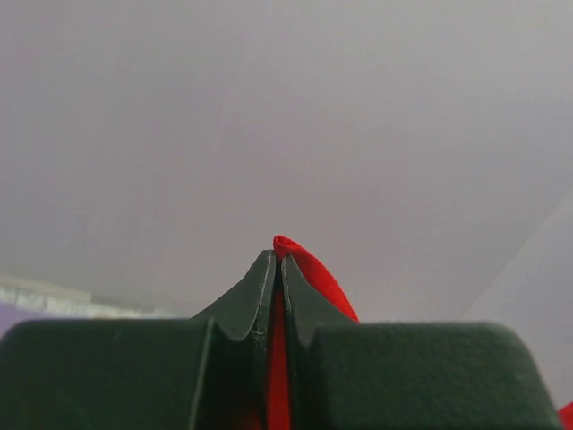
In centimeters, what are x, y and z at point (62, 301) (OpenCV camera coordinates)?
(-41.6, 15.9, 66.6)

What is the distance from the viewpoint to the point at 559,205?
2.752ft

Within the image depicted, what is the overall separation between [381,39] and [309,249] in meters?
0.426

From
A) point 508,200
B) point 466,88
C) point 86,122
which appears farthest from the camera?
point 508,200

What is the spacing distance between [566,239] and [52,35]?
1.094 meters

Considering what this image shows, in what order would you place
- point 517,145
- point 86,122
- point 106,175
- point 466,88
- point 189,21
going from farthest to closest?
point 517,145 → point 466,88 → point 106,175 → point 86,122 → point 189,21

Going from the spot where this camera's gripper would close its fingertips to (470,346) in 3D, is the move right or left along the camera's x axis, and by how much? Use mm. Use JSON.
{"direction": "right", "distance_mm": 19}

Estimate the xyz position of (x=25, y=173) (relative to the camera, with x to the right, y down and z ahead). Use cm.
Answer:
(-42.5, -7.5, 58.1)

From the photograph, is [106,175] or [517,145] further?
[517,145]

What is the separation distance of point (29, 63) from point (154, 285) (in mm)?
447

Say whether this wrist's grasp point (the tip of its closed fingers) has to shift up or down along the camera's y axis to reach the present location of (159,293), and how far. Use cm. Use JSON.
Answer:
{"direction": "down", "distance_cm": 14.3}

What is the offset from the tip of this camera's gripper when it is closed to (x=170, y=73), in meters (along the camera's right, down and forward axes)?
(-0.171, -0.246, 0.403)

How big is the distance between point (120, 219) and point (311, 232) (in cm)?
37.9

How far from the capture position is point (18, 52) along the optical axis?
49.6 centimetres

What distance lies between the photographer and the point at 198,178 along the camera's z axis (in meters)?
0.647

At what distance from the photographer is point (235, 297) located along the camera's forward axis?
3.72 inches

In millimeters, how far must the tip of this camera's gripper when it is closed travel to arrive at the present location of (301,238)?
608

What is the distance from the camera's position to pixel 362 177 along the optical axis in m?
0.711

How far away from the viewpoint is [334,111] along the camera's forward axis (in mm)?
634

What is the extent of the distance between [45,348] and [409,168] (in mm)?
757

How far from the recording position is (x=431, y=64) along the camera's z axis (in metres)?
0.623

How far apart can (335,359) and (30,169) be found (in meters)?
0.697

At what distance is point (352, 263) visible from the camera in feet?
2.673

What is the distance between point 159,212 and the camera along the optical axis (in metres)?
0.664

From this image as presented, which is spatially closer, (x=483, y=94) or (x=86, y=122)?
(x=86, y=122)

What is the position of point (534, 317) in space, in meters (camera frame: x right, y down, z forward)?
(0.609, 0.236, 0.827)

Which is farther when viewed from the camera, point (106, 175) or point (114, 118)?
point (106, 175)
